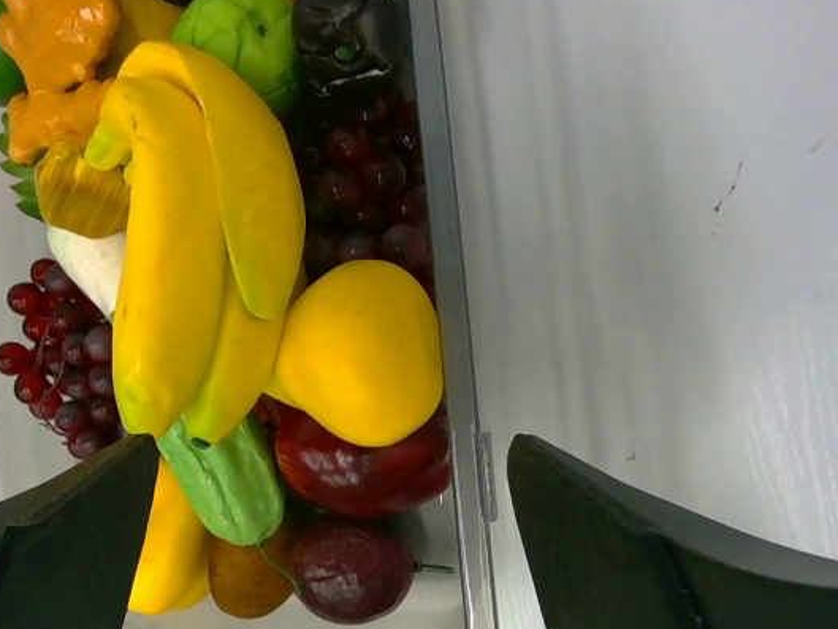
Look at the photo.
How far do I need to slide sideways to line up with the food at (227,479)? (Unit: cm) left 4.9 centimeters
Looking at this frame, how far are the fingertips from the yellow pepper at (170,579)? (Unit: cm) around 22.6 centimeters
gripper pushed 4 centimeters where it points... still short of the food at (227,479)? Yes or no? yes
Is the banana at (149,127) or the white-green vegetable nearer my end effector? the banana
